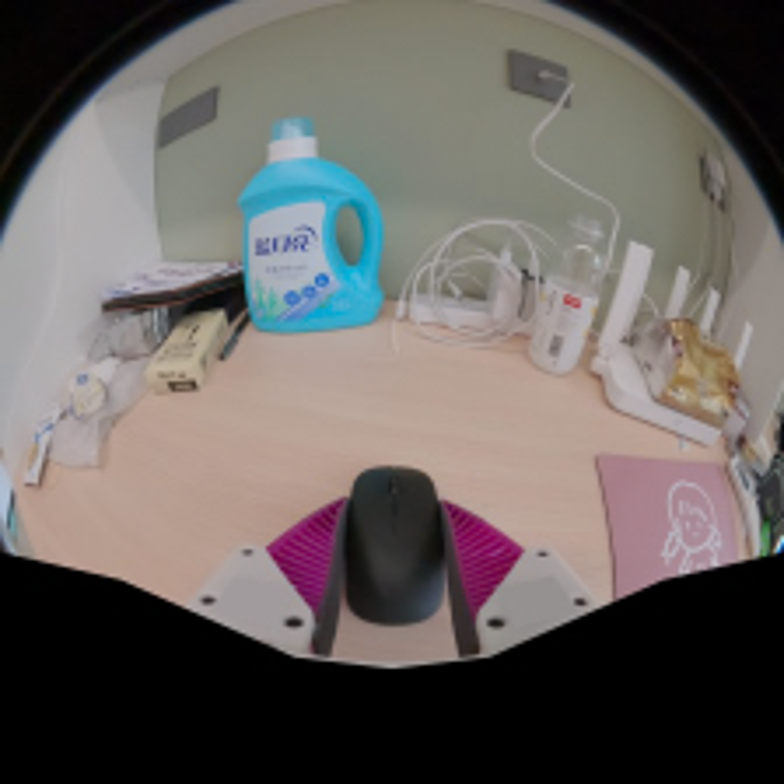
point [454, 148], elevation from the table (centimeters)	24
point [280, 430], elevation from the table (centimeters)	0
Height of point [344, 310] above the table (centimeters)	3
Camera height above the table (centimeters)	19
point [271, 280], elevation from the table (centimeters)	8
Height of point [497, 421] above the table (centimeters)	0
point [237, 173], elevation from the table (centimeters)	23
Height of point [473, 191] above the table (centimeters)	18
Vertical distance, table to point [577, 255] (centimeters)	14
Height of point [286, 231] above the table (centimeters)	13
